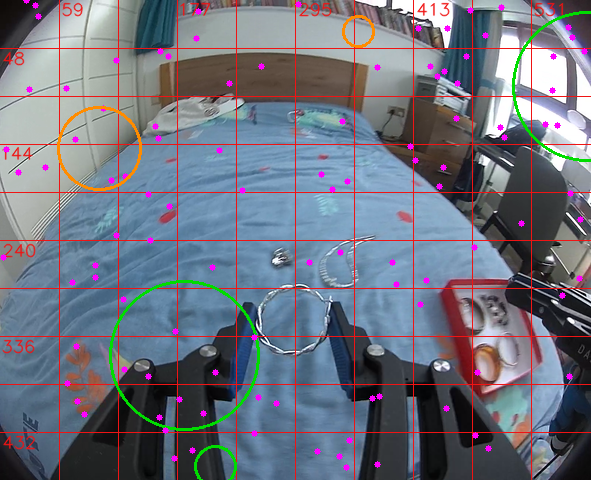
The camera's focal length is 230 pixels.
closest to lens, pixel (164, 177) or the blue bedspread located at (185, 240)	blue bedspread located at (185, 240)
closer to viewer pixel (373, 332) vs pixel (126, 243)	pixel (373, 332)
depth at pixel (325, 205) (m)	0.509
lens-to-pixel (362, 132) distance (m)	1.171
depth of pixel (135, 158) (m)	0.722
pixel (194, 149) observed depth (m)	0.769
